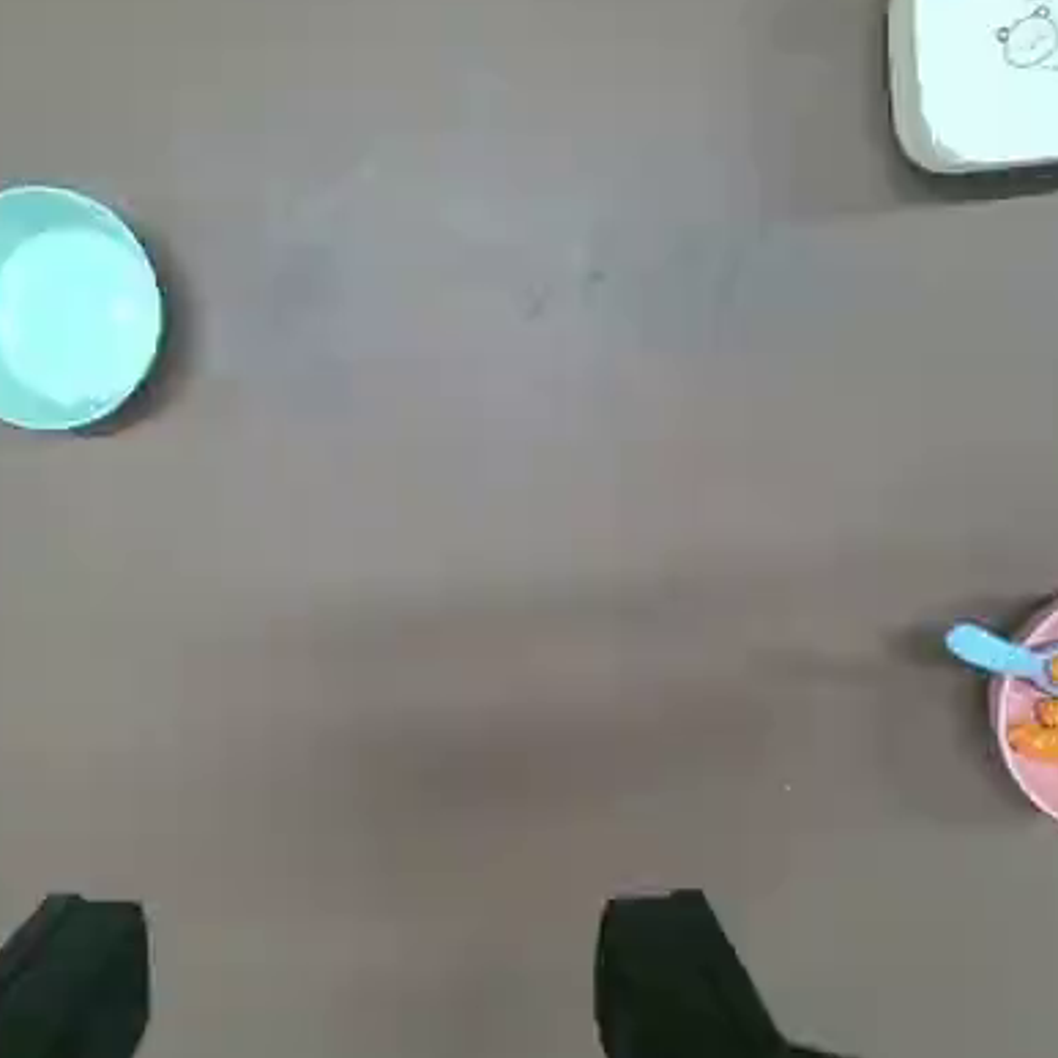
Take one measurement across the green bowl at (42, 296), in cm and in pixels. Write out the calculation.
Physical size ≈ 12.2 cm
Edge pixels: (45, 187), (45, 427)
Size in the image = 427 - 187 = 240 px
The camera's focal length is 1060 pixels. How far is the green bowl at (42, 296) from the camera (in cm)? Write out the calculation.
Distance from the camera = focal length × physical size / size in the image = 1060 × 12.2 / 240 = 53.9 cm
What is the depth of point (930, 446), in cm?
56.9
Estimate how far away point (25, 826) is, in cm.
62.5
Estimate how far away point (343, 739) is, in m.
0.609
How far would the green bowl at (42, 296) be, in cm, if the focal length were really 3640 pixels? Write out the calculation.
Distance from the camera = focal length × physical size / size in the image = 3640 × 12.2 / 240 = 185.0 cm
